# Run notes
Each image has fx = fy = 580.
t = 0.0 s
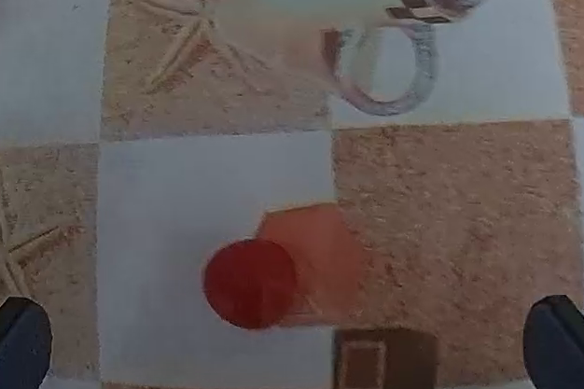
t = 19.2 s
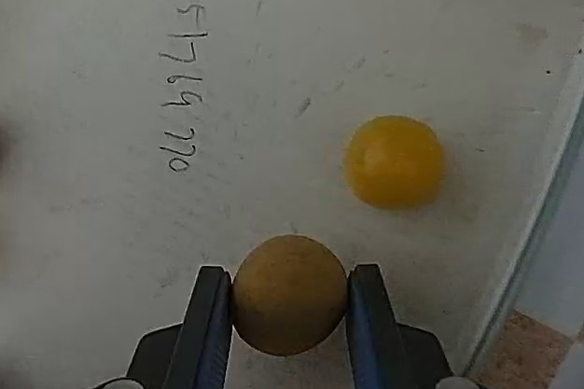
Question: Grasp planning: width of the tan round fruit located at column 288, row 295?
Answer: 2.3cm.

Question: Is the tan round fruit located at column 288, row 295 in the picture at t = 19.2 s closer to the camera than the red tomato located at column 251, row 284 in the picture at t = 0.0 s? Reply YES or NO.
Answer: YES.

